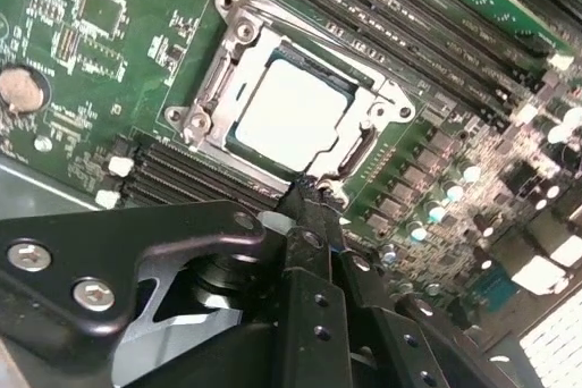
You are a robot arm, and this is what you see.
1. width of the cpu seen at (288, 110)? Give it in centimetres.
About 4.2 centimetres across.
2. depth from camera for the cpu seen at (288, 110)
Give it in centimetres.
Roughly 20.4 centimetres from the viewpoint.
